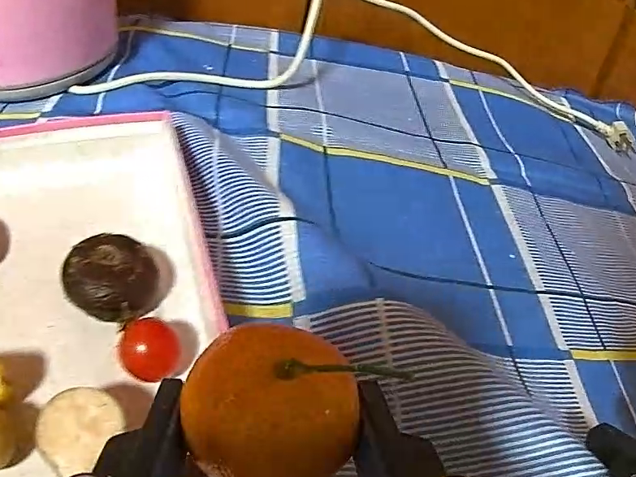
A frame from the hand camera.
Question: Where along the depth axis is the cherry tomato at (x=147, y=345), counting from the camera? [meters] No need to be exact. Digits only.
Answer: 0.19

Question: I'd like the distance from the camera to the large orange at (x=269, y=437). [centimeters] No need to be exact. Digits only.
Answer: 9

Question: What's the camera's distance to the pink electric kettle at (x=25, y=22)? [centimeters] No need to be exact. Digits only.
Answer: 30

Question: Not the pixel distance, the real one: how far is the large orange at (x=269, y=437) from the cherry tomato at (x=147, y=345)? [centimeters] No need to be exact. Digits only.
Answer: 10

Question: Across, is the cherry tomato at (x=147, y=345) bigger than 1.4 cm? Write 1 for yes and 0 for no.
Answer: 1

